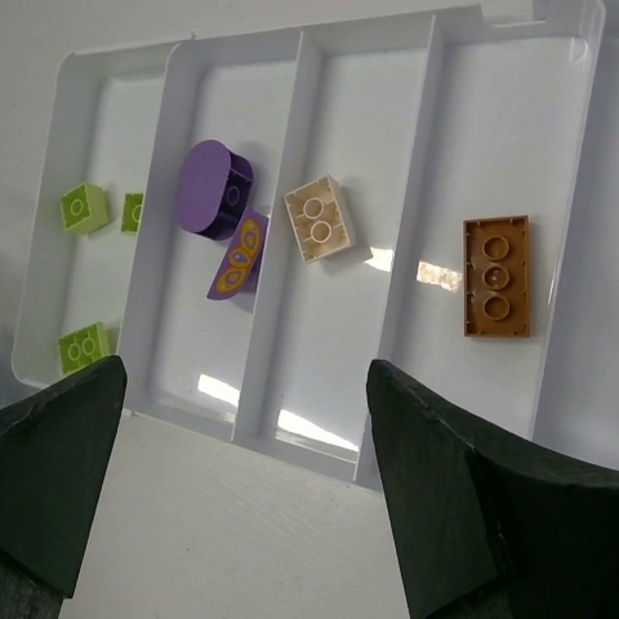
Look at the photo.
How far does the tray at column 265, row 387 lie from the point of view of this shot (cm)? Answer: 33.8
what sideways move puts the gripper in line with the tray at column 265, row 387 (cm)? Answer: 0.7 right
